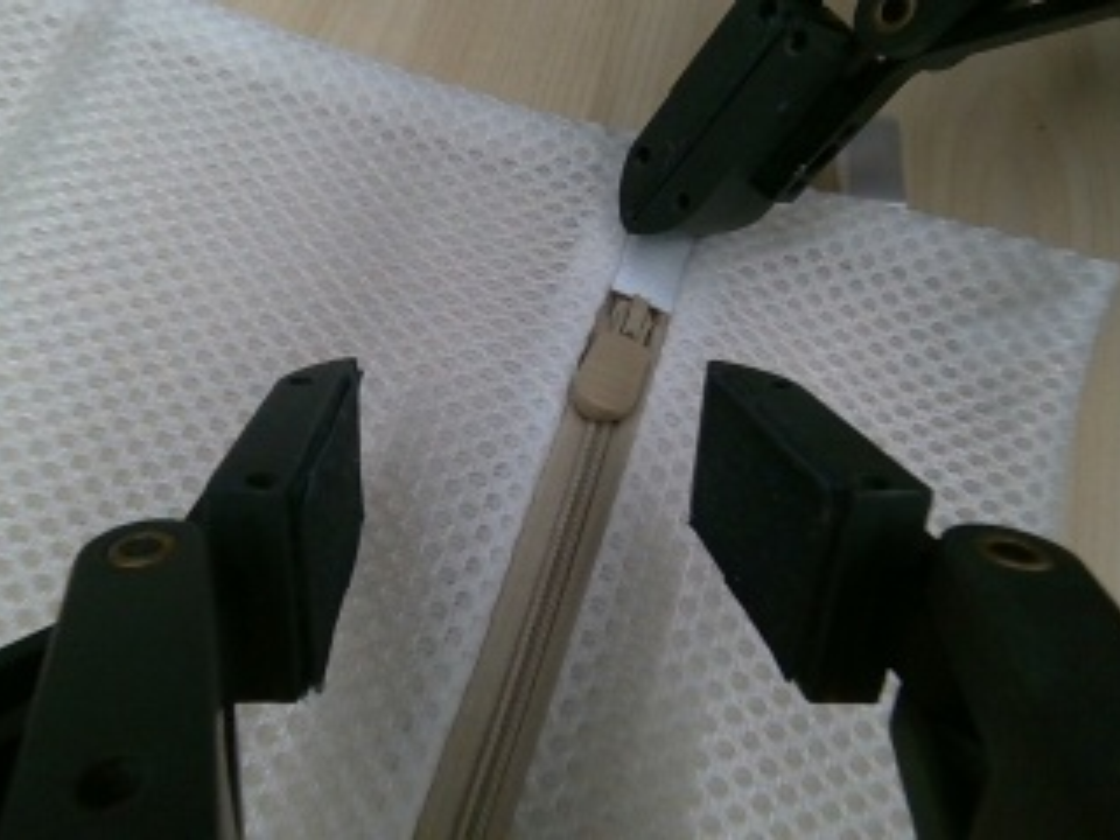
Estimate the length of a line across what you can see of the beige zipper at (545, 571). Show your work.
Real size: about 1.2 cm
Opposite edges: (513, 561), (586, 585)
Apparent size = sqrt((586 - 513)^2 + (585 - 561)^2) = 77 px
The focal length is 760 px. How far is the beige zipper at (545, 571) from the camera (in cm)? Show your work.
Distance = focal length * real size / apparent size = 760 * 1.2 / 77 = 11.8 cm
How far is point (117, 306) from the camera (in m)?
0.131
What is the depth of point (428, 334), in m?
0.135
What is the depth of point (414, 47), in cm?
15.9
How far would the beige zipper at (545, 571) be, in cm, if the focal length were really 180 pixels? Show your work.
Distance = focal length * real size / apparent size = 180 * 1.2 / 77 = 2.8 cm
